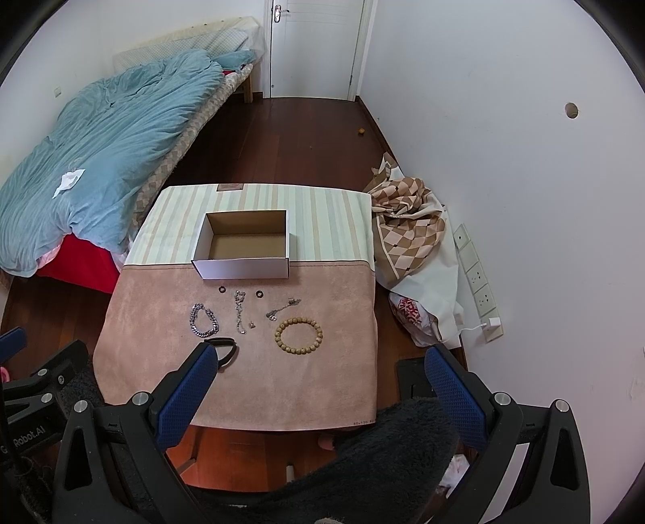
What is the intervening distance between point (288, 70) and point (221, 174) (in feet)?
4.738

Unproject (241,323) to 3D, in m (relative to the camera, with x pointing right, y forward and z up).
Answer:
(-0.143, 0.428, -0.089)

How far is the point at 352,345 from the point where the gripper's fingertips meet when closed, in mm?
317

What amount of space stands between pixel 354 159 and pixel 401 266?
3.138 feet

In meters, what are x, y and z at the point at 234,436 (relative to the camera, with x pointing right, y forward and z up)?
(-0.284, 0.653, -0.533)

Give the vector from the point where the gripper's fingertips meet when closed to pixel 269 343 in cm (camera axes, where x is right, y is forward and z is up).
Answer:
(-9.0, 28.5, -8.4)

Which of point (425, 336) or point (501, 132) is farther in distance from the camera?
point (425, 336)

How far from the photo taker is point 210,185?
60.8 cm

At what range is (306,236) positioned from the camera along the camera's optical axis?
0.542 m

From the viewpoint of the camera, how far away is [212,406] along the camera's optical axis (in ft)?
1.128

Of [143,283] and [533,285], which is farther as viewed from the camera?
[533,285]

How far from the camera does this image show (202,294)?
447 mm

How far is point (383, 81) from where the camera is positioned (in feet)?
4.574

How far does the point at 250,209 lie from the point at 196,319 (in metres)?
0.293

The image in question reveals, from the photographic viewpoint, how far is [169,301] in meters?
0.429

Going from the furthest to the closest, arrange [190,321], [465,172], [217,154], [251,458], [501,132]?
[217,154]
[465,172]
[251,458]
[501,132]
[190,321]

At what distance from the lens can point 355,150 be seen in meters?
1.546

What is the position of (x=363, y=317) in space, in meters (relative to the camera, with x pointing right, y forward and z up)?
(0.081, 0.458, -0.081)

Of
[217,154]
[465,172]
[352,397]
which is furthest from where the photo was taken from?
[217,154]

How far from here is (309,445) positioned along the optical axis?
26.31 inches

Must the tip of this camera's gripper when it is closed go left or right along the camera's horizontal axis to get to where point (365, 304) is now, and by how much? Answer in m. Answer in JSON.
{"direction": "right", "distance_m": 0.085}

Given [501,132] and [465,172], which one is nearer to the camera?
[501,132]

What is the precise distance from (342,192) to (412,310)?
43.4 centimetres

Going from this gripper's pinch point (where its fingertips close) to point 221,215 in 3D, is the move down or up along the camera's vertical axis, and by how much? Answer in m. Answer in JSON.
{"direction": "up", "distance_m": 0.157}

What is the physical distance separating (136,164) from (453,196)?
111.2 cm

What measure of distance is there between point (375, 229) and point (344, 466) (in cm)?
80.3

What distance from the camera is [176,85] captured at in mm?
839
